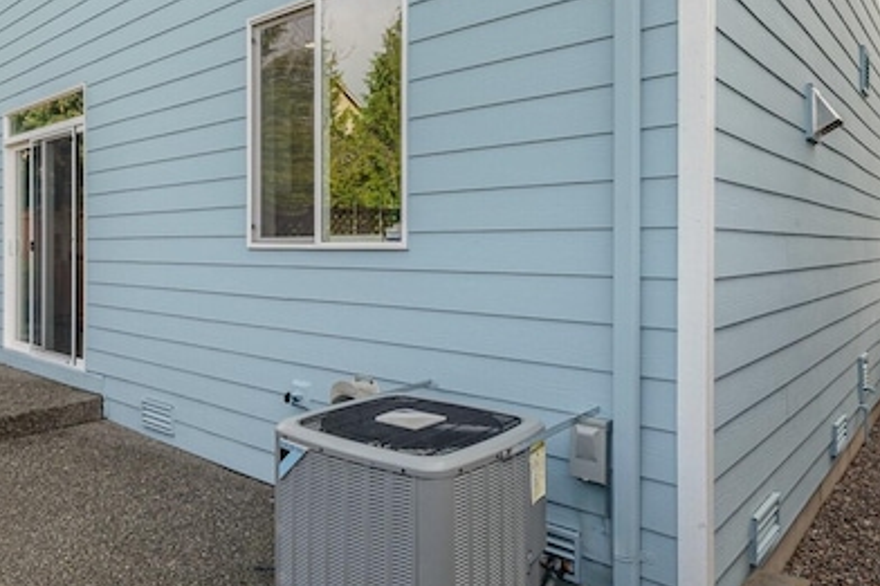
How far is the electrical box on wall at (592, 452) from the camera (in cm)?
222.7
